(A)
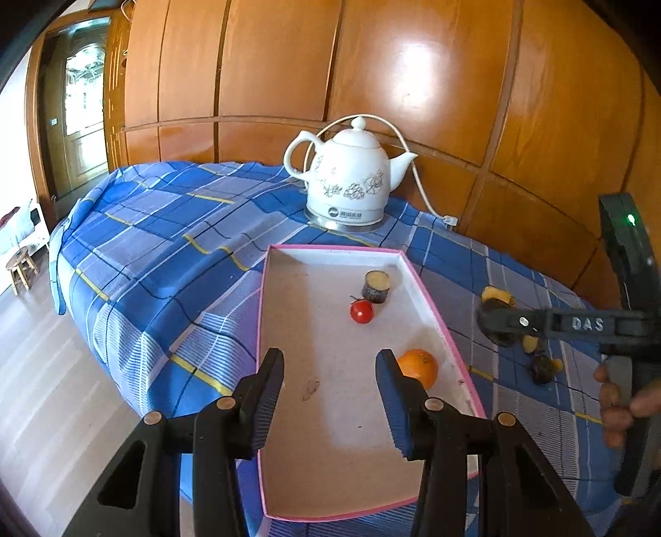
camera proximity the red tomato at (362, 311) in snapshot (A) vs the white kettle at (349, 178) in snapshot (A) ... the red tomato
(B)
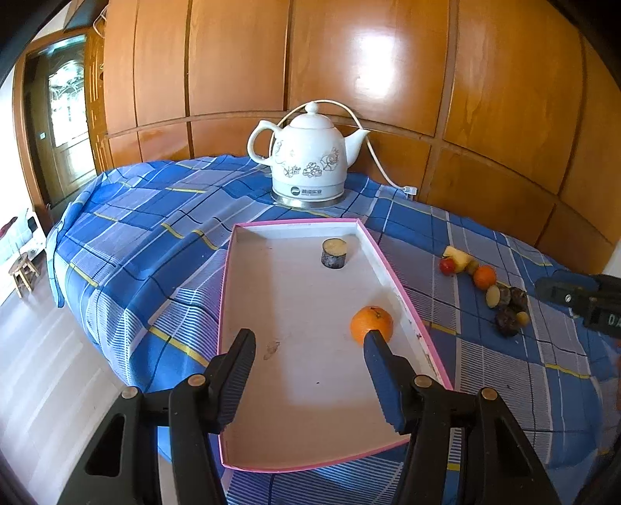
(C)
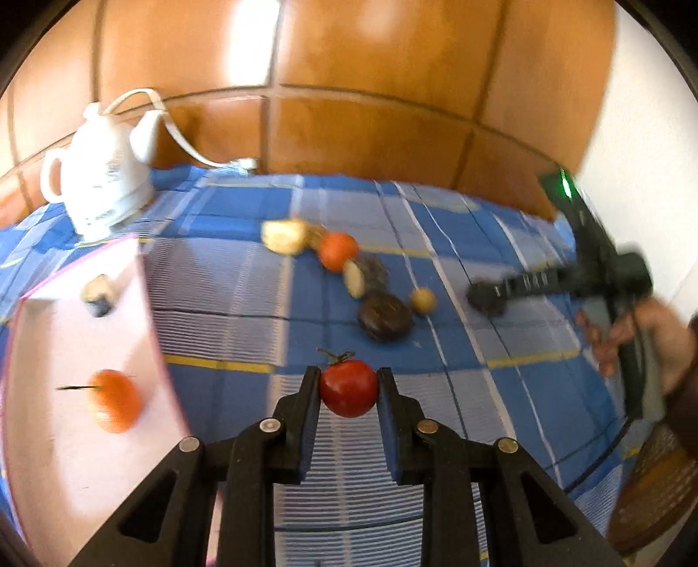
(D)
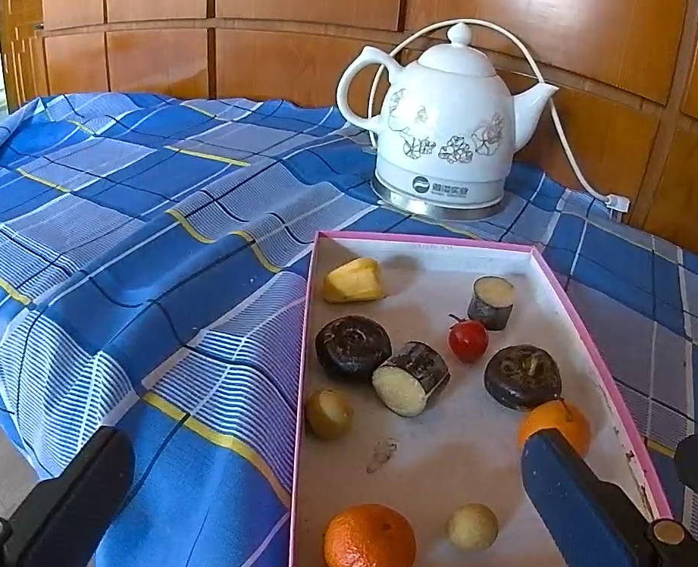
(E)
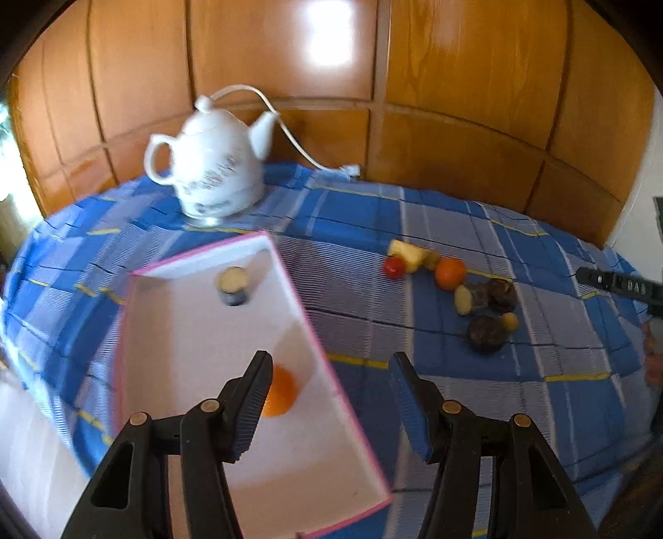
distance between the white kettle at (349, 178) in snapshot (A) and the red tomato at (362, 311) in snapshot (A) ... 229 mm
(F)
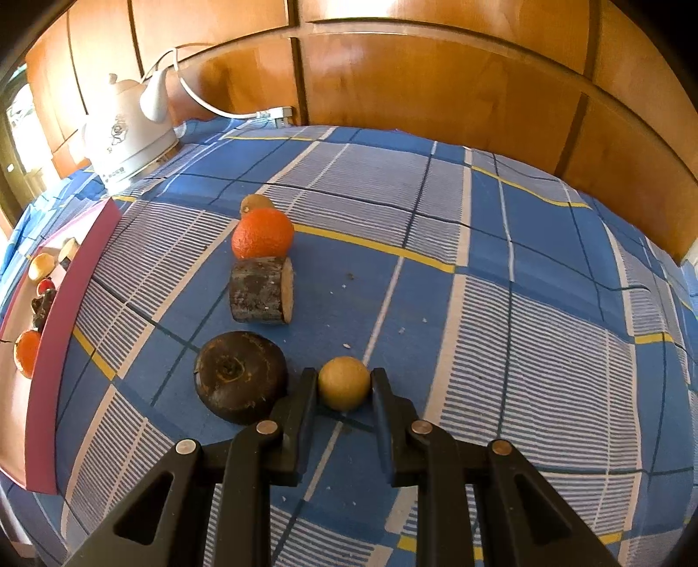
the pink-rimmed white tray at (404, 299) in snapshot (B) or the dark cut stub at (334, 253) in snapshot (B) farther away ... the dark cut stub
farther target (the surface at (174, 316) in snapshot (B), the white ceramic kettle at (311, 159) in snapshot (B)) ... the white ceramic kettle at (311, 159) in snapshot (B)
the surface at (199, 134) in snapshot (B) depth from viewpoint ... 650 mm
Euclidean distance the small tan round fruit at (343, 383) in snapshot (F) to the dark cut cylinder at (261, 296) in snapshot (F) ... 54 mm
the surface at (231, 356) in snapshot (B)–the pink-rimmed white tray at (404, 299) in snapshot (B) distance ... 200 mm
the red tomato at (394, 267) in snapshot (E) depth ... 282 mm
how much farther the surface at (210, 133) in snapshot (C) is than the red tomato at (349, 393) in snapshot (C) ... 259 mm
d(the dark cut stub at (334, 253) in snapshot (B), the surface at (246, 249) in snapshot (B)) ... 123 mm
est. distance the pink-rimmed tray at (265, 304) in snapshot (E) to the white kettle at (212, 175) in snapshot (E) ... 206 mm
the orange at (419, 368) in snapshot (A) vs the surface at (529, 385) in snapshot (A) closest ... the orange at (419, 368) in snapshot (A)
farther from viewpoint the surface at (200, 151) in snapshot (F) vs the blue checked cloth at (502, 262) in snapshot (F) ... the surface at (200, 151) in snapshot (F)
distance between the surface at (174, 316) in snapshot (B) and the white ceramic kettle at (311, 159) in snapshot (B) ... 321 mm
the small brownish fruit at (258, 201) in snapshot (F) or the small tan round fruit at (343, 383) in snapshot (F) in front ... the small tan round fruit
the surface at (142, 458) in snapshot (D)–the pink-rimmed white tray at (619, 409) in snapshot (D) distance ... 276 mm
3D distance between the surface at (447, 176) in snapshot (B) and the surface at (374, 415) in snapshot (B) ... 539 mm
